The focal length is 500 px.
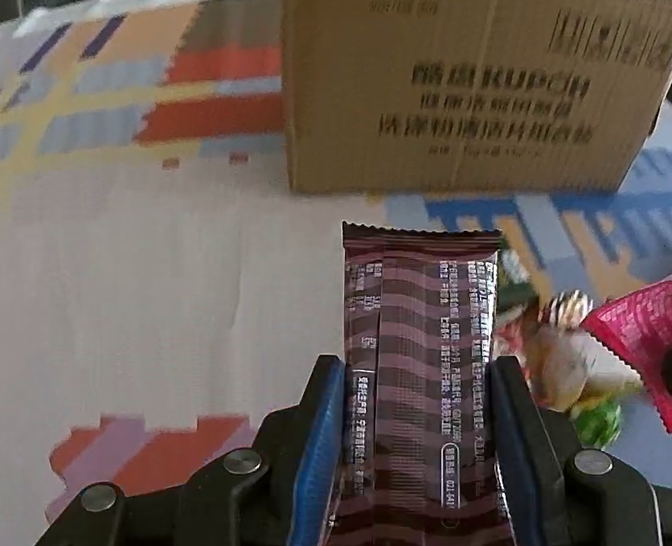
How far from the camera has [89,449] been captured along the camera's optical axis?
0.668 feet

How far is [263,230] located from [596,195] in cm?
22.8

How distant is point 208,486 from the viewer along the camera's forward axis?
0.246ft

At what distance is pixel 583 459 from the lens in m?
0.072

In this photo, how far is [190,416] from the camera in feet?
0.711

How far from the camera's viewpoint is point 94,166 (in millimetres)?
334

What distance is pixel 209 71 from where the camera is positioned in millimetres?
419

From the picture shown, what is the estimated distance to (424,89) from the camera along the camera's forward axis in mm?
244

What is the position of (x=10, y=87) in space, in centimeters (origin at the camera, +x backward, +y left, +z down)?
(-43.4, 37.2, -19.3)

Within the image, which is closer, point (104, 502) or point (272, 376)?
point (104, 502)

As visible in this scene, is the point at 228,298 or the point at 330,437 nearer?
the point at 330,437

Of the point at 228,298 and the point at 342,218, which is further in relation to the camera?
the point at 342,218

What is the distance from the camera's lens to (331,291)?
262mm

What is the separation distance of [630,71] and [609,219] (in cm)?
10.6

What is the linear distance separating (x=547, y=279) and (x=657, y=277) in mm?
80

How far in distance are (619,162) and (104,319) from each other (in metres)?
0.331

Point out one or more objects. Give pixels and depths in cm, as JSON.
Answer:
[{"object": "brown striped snack bar", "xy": [415, 342], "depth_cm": 12.0}, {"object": "open cardboard box", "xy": [464, 61], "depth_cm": 22.9}]

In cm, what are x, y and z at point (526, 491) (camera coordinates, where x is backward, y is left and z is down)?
(-7.3, -3.1, 3.8)
